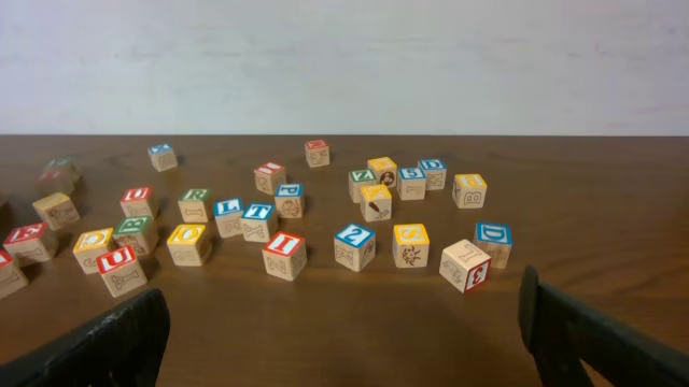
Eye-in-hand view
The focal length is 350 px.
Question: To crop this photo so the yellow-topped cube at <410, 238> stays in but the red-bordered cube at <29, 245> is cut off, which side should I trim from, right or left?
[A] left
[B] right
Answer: [A] left

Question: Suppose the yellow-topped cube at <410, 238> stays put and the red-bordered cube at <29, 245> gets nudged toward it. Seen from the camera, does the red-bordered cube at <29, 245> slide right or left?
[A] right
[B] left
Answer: [A] right

